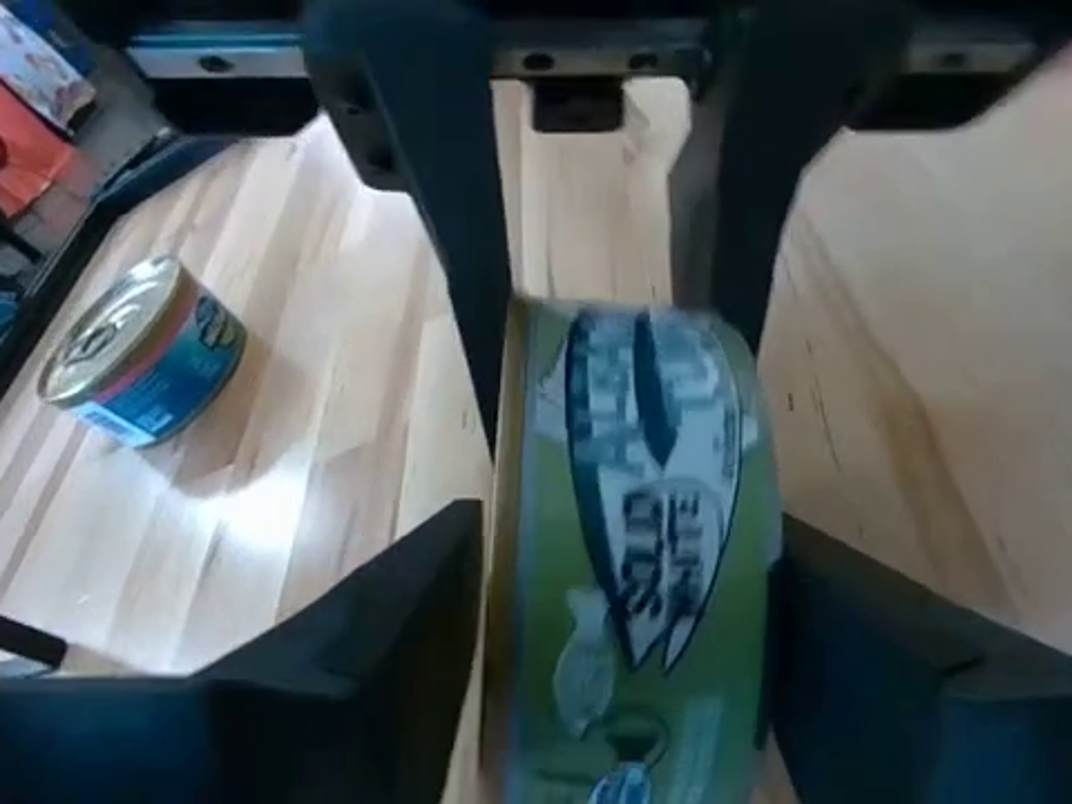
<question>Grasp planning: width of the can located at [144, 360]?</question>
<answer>I'd estimate 7.5 cm.</answer>
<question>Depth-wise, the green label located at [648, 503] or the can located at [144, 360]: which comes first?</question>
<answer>Looks like the green label.</answer>
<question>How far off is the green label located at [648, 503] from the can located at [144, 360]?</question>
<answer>About 28.6 cm apart.</answer>
